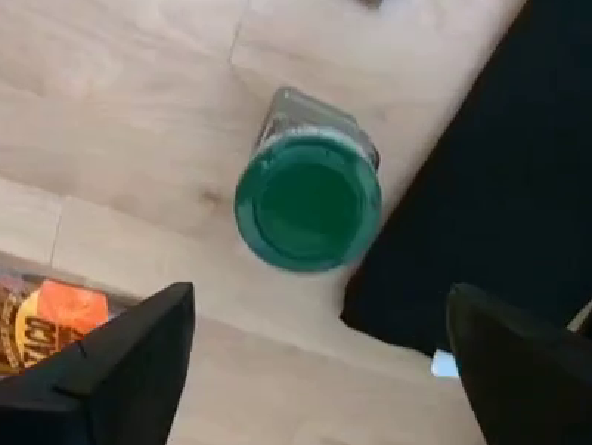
Depth estimate for pixel (83, 263), please. Answer in a sentence. The z-distance from the camera to pixel (83, 263) is 10.5 inches.
Checking: how far is pixel (346, 256) from my camera right now? Answer in a sentence. Measured from the camera, pixel (346, 256) is 5.9 inches away.
Less than 7.1 inches from the camera: is that where pixel (80, 170) is? (Y/N) N.
How far from pixel (502, 64) is pixel (504, 223)? Answer in a sentence. The distance of pixel (504, 223) from pixel (502, 64) is about 3.1 inches.
Can you tell how far pixel (504, 223) is from the camera? Answer in a sentence. The camera's distance to pixel (504, 223) comes out to 9.8 inches.
depth from camera for pixel (502, 64)
Answer in a sentence. From where the picture was taken, pixel (502, 64) is about 8.8 inches away.
Camera-to-pixel (259, 98) range? Answer in a sentence. The camera's distance to pixel (259, 98) comes out to 9.3 inches.
